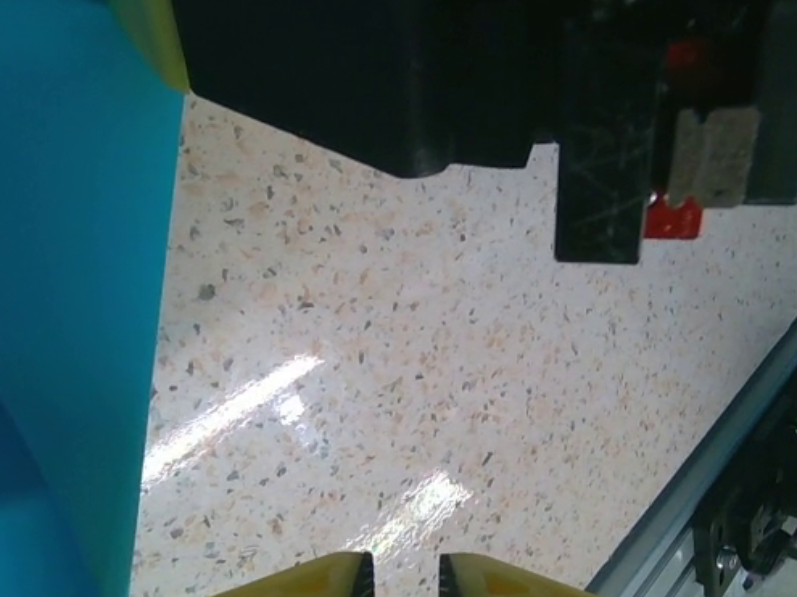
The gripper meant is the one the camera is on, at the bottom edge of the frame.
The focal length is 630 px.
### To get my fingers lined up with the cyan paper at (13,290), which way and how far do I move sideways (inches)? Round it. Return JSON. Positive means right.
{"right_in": -3}

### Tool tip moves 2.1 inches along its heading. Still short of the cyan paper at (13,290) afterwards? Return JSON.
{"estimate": false}

